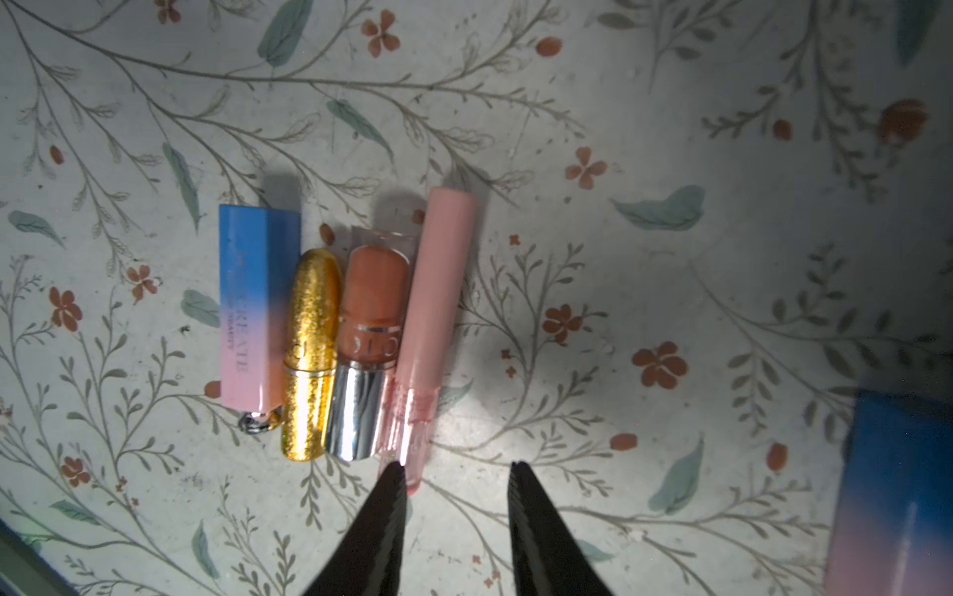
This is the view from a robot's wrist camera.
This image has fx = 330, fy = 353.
Where is the pink lipstick tube at (x=451, y=205) relative to my fingertips, in my own frame? Use inches. 0.2 to the left, 2.5 up, 1.7 forward
